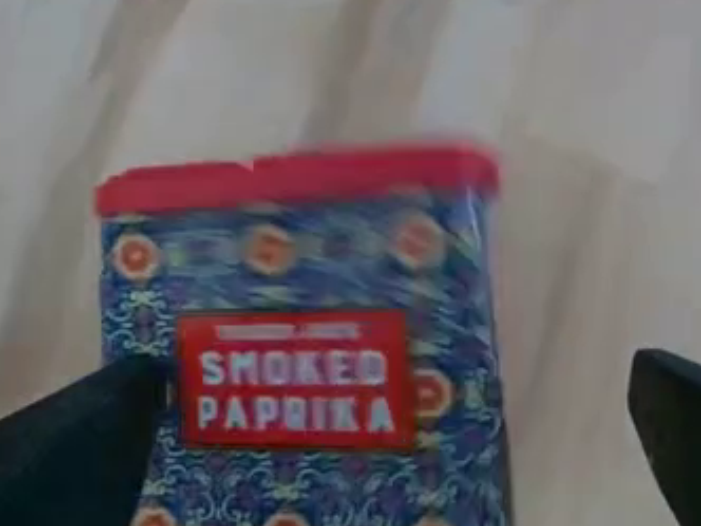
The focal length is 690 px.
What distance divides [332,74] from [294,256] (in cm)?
6.3

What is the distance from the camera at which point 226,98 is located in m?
0.146

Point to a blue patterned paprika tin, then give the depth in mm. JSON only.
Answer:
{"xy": [302, 396], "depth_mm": 105}

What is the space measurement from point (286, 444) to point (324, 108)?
0.078 metres

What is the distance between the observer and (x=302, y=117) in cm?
15.0

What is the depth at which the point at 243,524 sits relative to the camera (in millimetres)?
104

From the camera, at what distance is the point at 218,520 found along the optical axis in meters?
0.104

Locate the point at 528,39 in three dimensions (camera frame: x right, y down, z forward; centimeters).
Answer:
(4.2, -5.3, 16.4)

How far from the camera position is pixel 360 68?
0.504ft

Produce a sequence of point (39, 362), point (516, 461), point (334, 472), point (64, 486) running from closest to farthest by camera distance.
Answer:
point (64, 486)
point (334, 472)
point (39, 362)
point (516, 461)

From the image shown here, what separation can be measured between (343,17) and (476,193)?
0.065 m

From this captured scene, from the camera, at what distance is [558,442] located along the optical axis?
166 mm

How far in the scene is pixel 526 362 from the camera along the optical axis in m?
0.164

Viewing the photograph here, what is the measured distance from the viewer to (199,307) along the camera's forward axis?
10.4cm

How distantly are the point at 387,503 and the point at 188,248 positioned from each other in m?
0.050

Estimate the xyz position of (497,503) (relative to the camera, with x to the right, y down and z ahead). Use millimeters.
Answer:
(23, 39, 111)

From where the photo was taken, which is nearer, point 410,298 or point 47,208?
point 410,298

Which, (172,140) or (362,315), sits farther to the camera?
(172,140)
